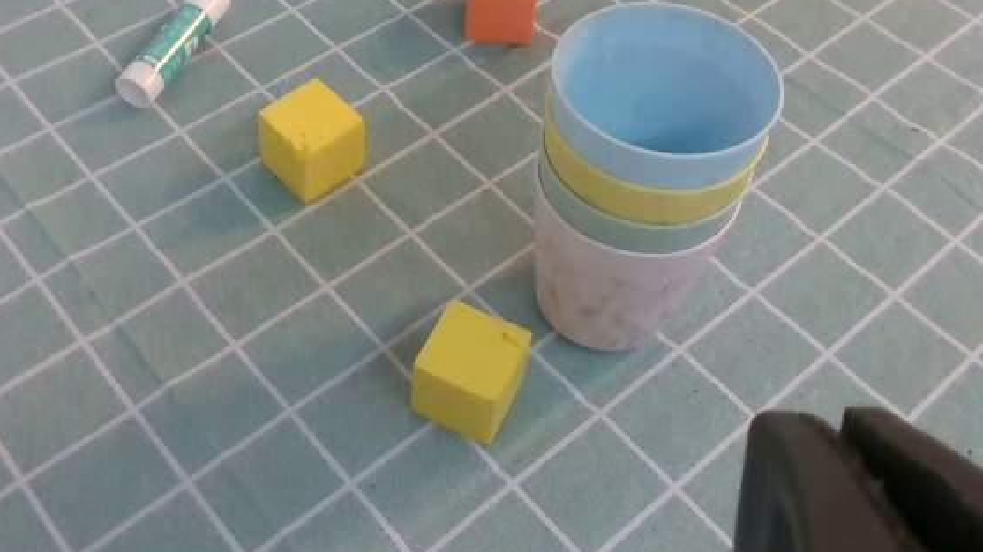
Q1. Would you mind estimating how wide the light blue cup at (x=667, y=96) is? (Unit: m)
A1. 0.073 meters.

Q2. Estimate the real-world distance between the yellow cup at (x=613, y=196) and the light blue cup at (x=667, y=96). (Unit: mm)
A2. 56 millimeters.

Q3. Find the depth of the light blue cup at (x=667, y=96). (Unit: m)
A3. 0.392 meters.

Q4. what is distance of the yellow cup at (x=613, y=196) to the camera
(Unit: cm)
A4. 35.9 centimeters.

